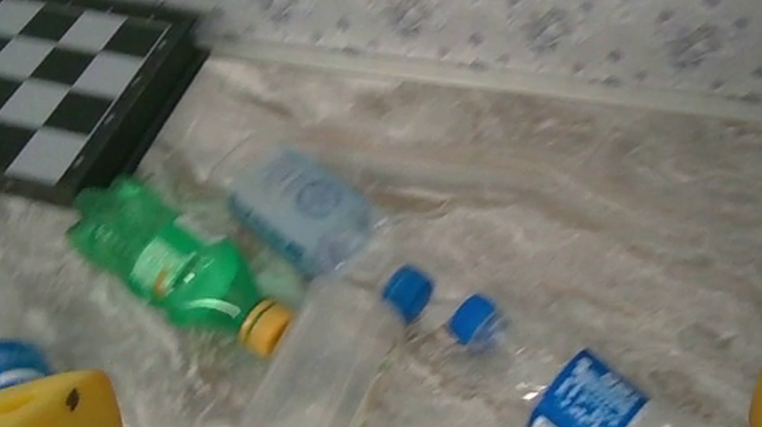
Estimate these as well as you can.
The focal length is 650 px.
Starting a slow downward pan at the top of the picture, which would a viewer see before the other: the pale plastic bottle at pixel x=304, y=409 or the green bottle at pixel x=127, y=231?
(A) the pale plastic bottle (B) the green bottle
B
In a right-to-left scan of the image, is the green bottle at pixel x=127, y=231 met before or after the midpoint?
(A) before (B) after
B
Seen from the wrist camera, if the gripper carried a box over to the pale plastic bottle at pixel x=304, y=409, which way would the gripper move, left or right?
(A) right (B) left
B
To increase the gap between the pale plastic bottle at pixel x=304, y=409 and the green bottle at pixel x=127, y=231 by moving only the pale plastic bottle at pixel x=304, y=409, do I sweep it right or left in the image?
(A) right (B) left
A
